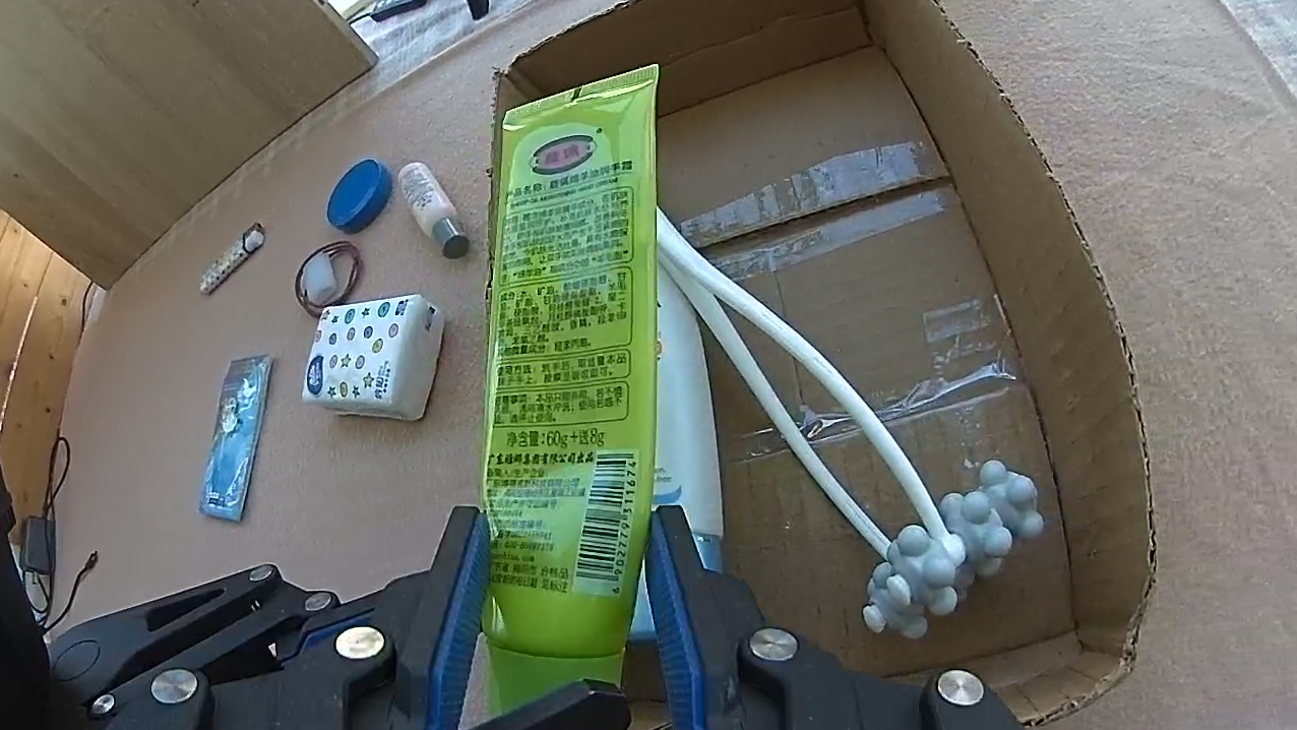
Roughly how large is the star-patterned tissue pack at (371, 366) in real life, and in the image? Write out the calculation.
Actual size ≈ 5.7 cm
Edges: (366, 415), (380, 298)
Size in pixels = √((380 - 366)² + (415 - 298)²) = 118 px
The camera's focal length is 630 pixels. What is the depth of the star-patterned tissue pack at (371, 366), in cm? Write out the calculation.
Distance from the camera = focal length × actual size / size in pixels = 630 × 5.7 / 118 = 30.4 cm
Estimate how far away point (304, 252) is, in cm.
40.8
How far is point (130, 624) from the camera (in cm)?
12.3
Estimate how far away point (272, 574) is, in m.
0.145
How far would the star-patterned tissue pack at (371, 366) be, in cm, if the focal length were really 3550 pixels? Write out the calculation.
Distance from the camera = focal length × actual size / size in pixels = 3550 × 5.7 / 118 = 171.5 cm
